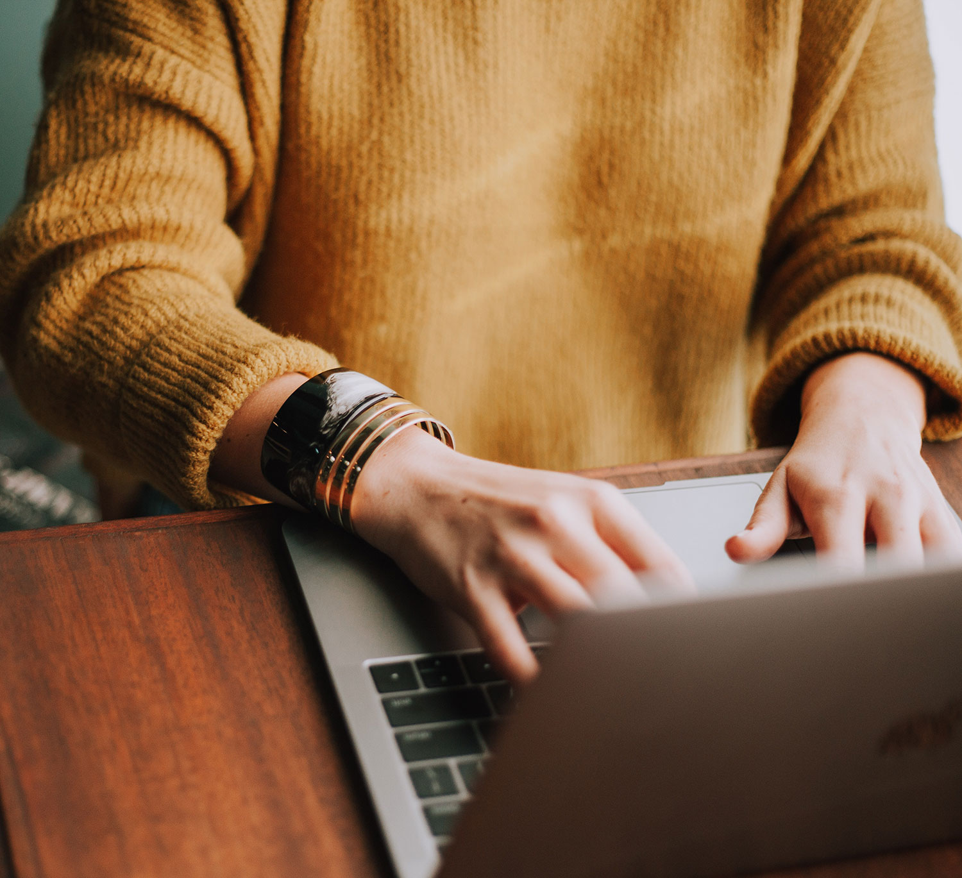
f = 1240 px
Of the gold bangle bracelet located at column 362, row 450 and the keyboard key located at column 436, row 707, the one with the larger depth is the gold bangle bracelet.
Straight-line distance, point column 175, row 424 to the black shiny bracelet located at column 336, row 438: 8.2 cm.
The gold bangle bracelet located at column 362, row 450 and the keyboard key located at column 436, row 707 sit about 13.2 cm from each other.
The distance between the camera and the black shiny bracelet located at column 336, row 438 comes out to 55.4 cm.
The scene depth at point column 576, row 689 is 36.5 cm.
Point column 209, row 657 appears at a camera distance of 48.6 cm.
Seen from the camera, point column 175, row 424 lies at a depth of 57.8 cm.
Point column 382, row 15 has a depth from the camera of 71.4 cm.
